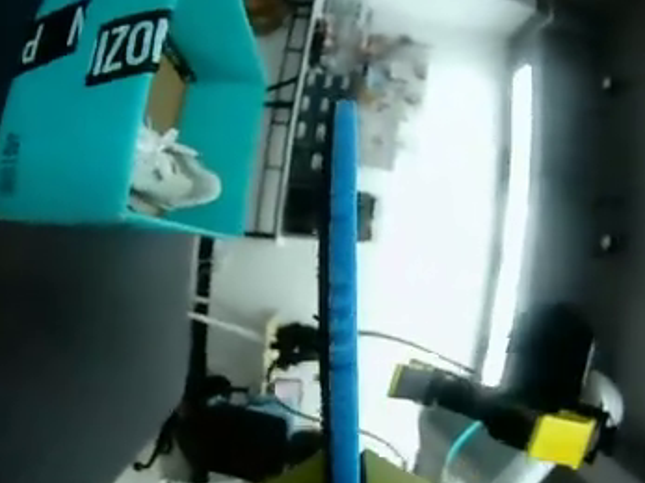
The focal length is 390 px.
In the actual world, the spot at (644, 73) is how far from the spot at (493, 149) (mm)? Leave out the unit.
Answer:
1593
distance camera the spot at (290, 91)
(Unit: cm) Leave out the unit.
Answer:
318.2
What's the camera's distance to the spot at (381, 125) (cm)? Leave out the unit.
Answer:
286.4
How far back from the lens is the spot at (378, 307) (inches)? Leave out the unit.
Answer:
122.6
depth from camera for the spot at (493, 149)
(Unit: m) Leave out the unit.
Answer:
3.198
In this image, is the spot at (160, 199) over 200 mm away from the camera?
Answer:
Yep
